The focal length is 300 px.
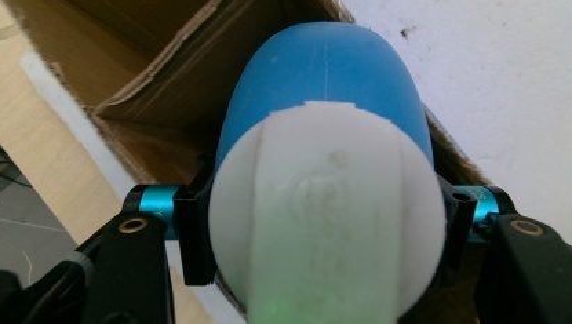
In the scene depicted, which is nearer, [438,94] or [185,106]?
[185,106]

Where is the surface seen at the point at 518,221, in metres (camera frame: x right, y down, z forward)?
(0.056, 0.014, 0.071)

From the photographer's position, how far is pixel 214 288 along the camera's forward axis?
0.284m

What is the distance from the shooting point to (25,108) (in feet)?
1.061

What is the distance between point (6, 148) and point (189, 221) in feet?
1.254

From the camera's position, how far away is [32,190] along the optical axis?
1.090 metres

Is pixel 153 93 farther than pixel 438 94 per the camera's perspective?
No

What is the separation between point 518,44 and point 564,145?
9.0cm

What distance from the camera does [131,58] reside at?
198 mm

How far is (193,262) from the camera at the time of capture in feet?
0.272

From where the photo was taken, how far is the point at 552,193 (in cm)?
24.6

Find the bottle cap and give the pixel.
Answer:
(325,225)

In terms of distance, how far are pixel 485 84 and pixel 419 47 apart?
0.207 feet

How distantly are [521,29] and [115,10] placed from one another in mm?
312

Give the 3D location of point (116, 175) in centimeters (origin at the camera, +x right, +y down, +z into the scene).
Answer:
(-17.4, 1.4, 30.3)

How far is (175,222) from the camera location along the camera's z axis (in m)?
0.081

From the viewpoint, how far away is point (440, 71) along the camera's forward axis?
0.836 feet
